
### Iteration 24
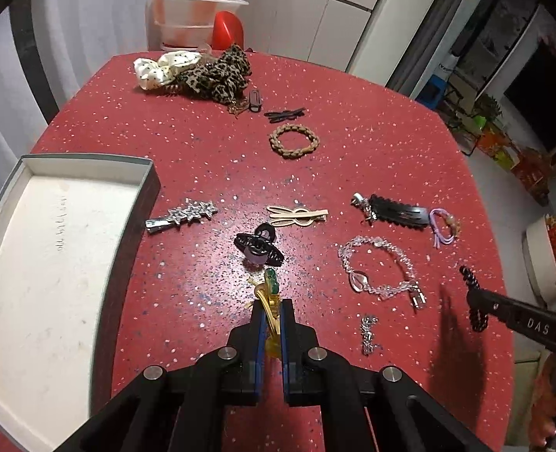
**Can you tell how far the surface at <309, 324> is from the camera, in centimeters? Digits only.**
17.6

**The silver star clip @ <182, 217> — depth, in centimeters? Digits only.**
18.6


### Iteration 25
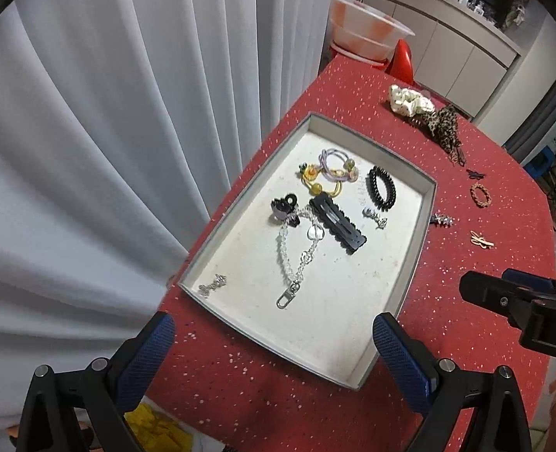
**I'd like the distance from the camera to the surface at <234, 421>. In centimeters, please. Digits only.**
18.9

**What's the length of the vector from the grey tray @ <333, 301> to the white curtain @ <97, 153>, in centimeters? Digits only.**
35.6

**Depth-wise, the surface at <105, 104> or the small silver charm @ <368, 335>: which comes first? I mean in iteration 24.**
small silver charm @ <368, 335>

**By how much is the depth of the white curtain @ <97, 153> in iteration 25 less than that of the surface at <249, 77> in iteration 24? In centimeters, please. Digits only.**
8.0

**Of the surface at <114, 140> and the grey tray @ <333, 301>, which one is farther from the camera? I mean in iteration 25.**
surface at <114, 140>

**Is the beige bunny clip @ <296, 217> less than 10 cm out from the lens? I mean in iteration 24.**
no

